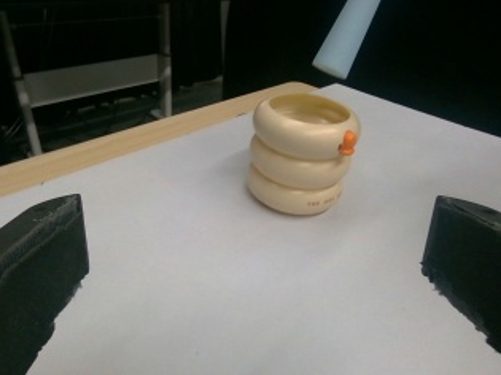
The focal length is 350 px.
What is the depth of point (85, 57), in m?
1.659
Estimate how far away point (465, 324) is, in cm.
25.9
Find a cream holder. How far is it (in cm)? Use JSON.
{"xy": [307, 127], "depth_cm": 29.7}
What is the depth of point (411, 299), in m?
0.275
